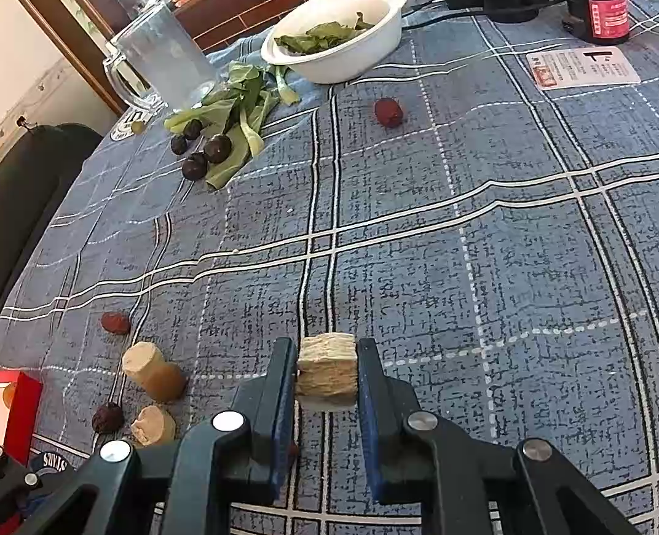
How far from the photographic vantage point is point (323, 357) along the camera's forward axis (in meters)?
0.108

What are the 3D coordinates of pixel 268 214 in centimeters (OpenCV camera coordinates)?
(-4.2, -3.6, 25.5)

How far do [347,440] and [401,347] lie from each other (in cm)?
4.8

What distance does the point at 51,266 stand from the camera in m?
0.399

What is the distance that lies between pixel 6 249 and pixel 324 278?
1184 millimetres

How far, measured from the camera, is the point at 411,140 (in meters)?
0.235

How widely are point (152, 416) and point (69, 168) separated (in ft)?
4.130

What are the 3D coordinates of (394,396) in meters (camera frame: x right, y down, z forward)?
(0.016, 0.032, 0.090)

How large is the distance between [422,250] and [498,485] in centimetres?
13.6

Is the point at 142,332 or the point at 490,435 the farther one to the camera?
the point at 142,332

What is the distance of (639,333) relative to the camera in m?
0.116

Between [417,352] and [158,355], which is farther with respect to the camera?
[158,355]

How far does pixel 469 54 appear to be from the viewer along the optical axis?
0.262 m

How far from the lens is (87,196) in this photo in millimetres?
459

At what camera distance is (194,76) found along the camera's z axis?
1.294ft

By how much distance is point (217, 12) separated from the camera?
0.873 meters

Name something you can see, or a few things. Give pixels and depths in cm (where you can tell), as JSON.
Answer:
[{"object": "glass mug", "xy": [157, 57]}, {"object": "card", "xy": [581, 67], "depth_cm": 20.2}, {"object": "white bowl", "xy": [335, 32], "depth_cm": 30.0}]

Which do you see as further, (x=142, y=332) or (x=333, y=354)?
(x=142, y=332)
